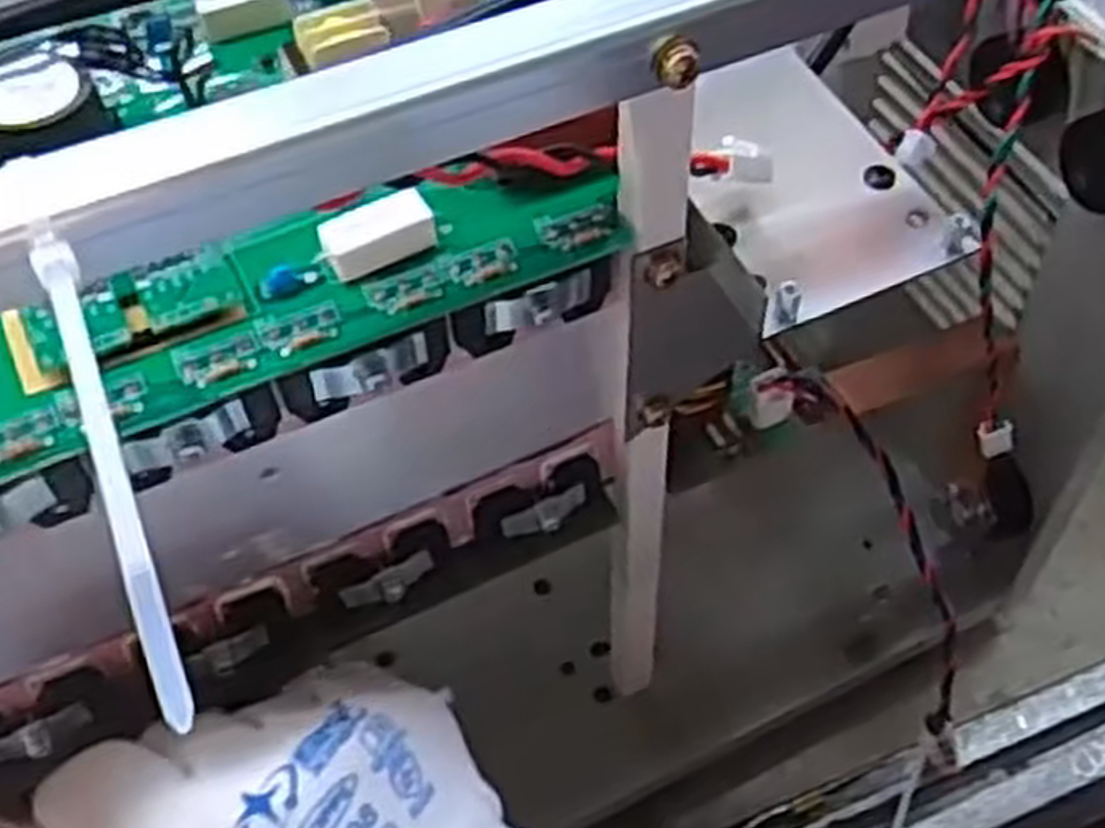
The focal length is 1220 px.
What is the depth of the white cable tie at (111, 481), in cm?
17.0
